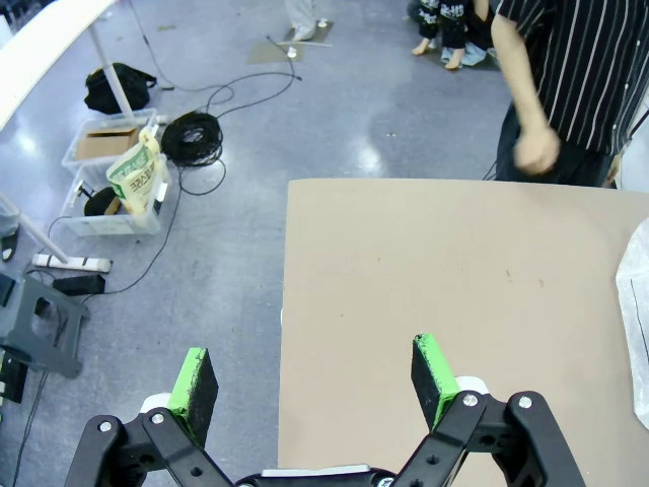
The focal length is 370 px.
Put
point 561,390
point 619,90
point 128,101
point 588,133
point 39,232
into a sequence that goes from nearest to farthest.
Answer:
point 561,390
point 619,90
point 588,133
point 39,232
point 128,101

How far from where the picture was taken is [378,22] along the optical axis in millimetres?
2564

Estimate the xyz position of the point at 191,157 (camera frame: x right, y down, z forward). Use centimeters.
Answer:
(-78.2, -57.4, 188.7)

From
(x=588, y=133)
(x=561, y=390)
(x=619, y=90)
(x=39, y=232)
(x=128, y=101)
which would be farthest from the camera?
(x=128, y=101)

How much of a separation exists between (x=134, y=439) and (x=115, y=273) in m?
1.86

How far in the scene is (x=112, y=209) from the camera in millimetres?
1697

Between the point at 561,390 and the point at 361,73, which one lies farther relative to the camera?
the point at 361,73

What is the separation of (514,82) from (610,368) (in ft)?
1.73

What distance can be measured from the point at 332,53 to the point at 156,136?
1.35 metres

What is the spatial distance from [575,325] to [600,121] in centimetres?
44.6

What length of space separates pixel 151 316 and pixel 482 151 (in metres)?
1.91

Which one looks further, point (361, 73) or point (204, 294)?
point (361, 73)

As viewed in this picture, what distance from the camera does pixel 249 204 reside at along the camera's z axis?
176.1 cm

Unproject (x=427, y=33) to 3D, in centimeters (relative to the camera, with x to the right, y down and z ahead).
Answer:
(67.2, -158.6, 216.7)

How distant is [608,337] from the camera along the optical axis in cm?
43.9

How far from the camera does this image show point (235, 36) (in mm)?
2547

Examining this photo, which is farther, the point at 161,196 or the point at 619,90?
the point at 161,196

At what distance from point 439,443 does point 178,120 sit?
235.7cm

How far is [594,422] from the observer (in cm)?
38.1

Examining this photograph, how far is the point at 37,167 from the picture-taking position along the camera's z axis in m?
2.05

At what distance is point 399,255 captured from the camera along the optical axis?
0.51 metres

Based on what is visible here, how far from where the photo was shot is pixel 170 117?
210.7 cm

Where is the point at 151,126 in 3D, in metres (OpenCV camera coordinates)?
(-1.042, -0.778, 1.851)
